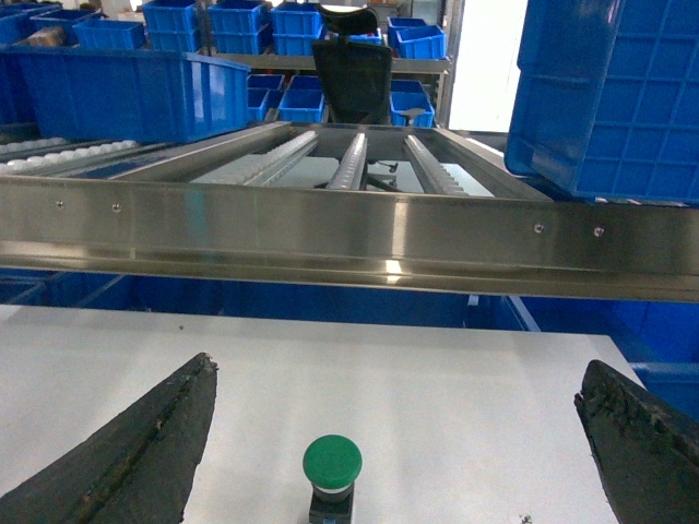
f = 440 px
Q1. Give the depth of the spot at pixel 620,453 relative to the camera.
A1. Looks like 8.5 cm.

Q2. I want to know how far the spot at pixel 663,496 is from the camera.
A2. Looks like 7.5 cm.

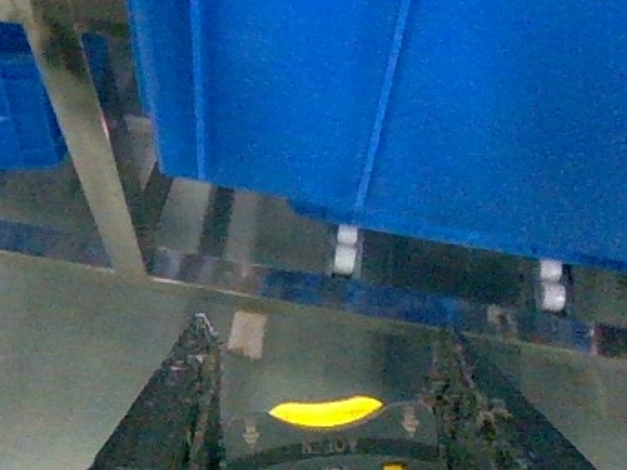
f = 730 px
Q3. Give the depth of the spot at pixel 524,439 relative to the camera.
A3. Looks like 7.7 cm.

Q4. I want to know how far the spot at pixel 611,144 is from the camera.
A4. Looks like 25.9 cm.

